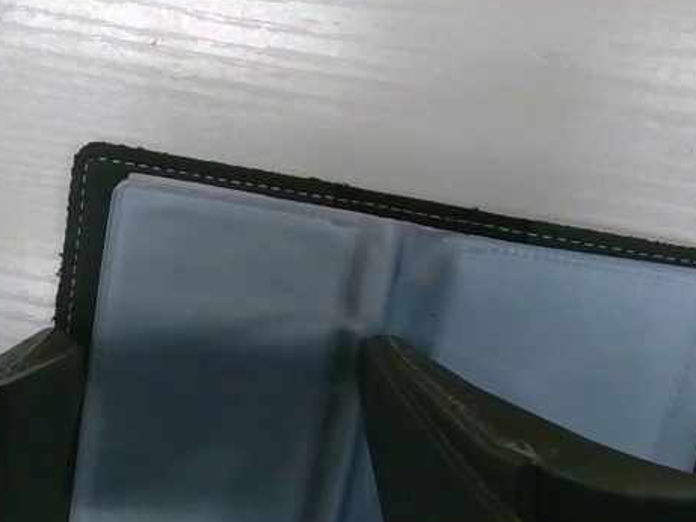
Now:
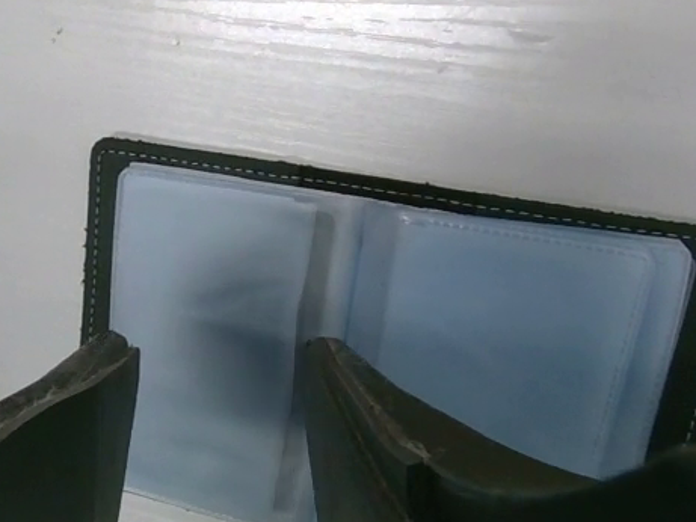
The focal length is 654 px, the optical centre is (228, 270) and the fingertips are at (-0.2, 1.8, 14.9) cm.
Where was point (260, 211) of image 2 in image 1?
[290, 234]
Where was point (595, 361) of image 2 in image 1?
[647, 391]
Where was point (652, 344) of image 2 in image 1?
out of view
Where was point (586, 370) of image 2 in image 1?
[637, 401]
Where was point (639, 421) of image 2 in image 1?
[686, 448]
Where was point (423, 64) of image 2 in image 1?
[439, 78]
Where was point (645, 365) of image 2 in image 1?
[692, 394]
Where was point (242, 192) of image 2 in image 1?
[268, 211]
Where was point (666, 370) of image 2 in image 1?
out of view
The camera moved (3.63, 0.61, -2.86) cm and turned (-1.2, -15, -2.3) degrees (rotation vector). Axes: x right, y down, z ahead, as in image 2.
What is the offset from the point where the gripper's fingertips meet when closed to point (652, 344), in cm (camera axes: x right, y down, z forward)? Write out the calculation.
Match in image 1: out of view, so can't triangulate
Estimated depth ≈ 14.2 cm
Right of the camera = (x - centre x) × depth / focal length = (652 - 228) × 14.2 / 654 = 9.2 cm
Down from the camera = (y - centre y) × depth / focal length = (344 - 270) × 14.2 / 654 = 1.6 cm
Offset = (right, down, depth) - fingertips = (9.2, 1.6, 14.2) - (-0.2, 1.8, 14.9) = (9.4, -0.2, -0.7) cm
If I closed now, would that point be between the fingertips? no
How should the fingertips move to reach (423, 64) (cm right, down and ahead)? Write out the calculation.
Match in image 1: (439, 78)
Lens distortion: small
With the camera's turn undone = (439, 78) rotated by (1.2, 15, 2.3) degrees = (663, 49)
Disparity in x = 663 - 423 = 240 px
Pixels from centre = 663 - 228 = 435 px
Depth = (focal length × move right - pixels from centre × move ahead) / disparity = (654 × 3.63 - 435 × (-2.86)) / 240 = (2374.02 - (-1244.1)) / 240 = 3618.12 / 240 = 15.1 cm
Right of the camera = (x - centre x) × depth / focal length = (423 - 228) × 15.1 / 654 = 4.5 cm
Down from the camera = (y - centre y) × depth / focal length = (64 - 270) × 15.1 / 654 = -4.8 cm
Offset = (right, down, depth) - fingertips = (4.5, -4.8, 15.1) - (-0.2, 1.8, 14.9) = (4.7, -6.6, 0.2) cm
If I closed now, would that point be between the fingertips? no
